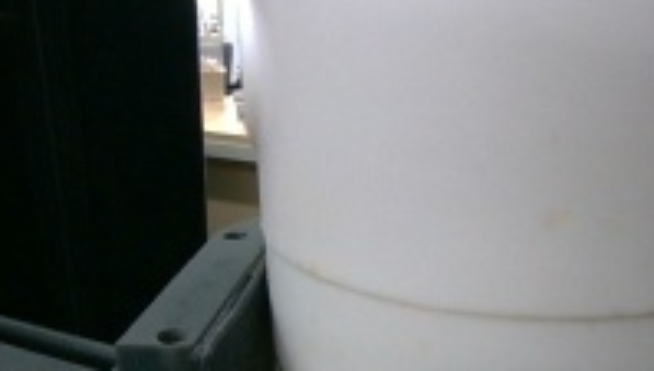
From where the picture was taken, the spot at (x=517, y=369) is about 6 cm away.
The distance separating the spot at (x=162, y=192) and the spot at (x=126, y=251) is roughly 13 cm.
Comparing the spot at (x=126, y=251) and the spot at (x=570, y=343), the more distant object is the spot at (x=126, y=251).
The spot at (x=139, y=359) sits 7 cm from the camera.
